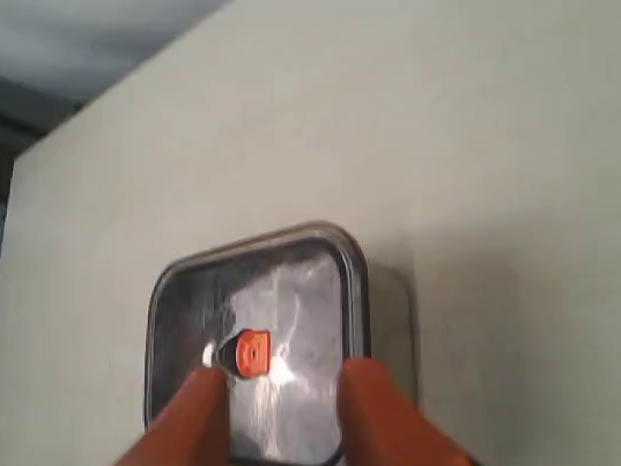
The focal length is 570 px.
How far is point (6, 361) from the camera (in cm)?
88.8
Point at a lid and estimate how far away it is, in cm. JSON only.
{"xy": [261, 347], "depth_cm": 36.3}
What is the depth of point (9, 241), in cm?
100.2
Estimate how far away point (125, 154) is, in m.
0.758
